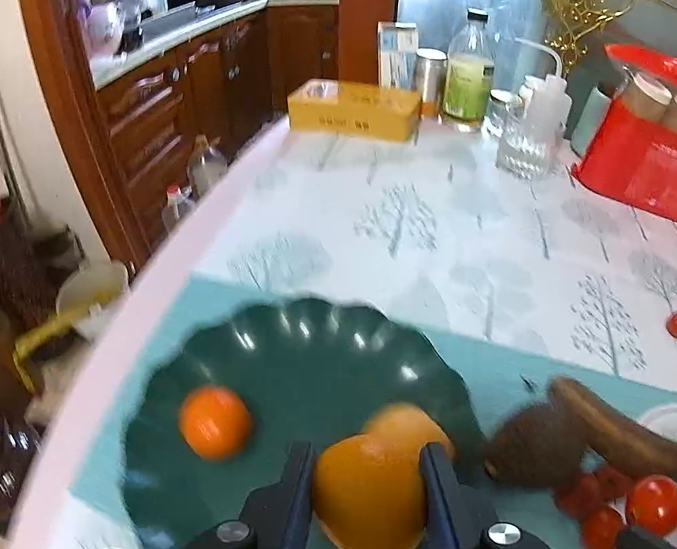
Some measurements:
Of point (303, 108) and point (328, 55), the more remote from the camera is point (328, 55).
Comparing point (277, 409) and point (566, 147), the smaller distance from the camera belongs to point (277, 409).
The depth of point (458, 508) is 8.1 centimetres.
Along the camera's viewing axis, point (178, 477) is 23.8 centimetres out.
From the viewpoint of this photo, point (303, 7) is 179.7 centimetres away.
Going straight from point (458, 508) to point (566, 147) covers 69.8 centimetres.
